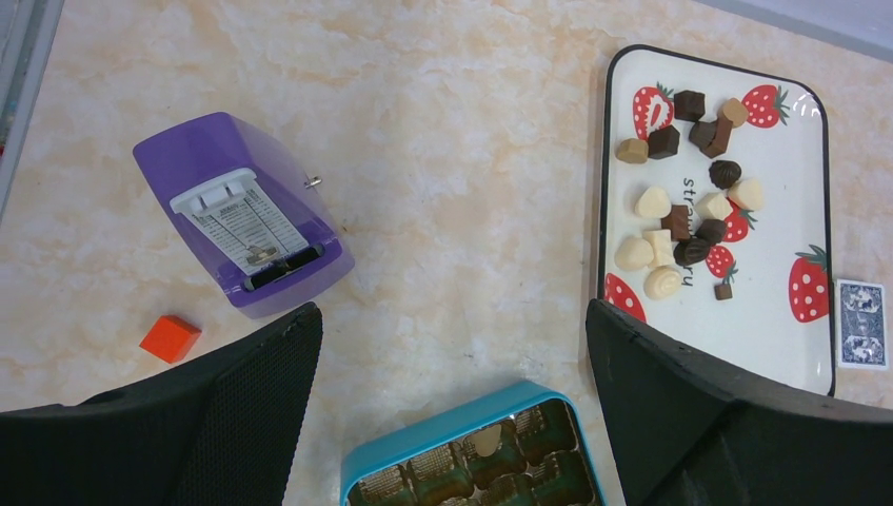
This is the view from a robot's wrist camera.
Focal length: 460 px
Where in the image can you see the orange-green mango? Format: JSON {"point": null}
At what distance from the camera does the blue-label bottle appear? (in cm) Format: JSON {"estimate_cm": null}
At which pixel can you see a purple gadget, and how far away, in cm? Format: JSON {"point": [247, 211], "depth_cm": 20.9}
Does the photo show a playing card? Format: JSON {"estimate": true}
